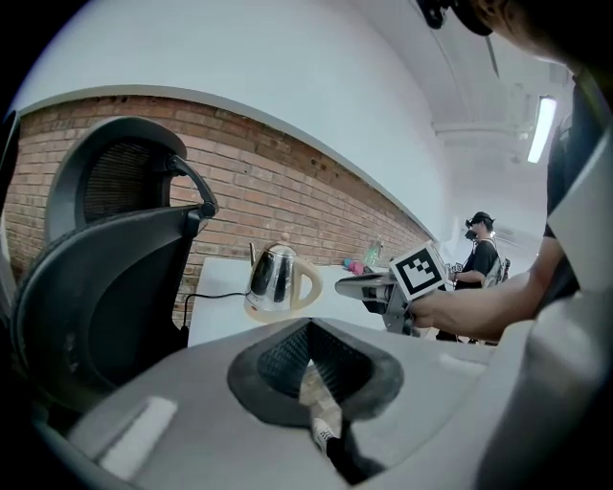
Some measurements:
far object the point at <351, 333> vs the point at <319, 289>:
point at <319, 289>
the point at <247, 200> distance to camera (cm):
66.7
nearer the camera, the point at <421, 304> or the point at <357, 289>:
point at <421, 304>
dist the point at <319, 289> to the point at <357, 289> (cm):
13.3
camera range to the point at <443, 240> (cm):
267.0
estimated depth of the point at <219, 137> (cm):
51.0
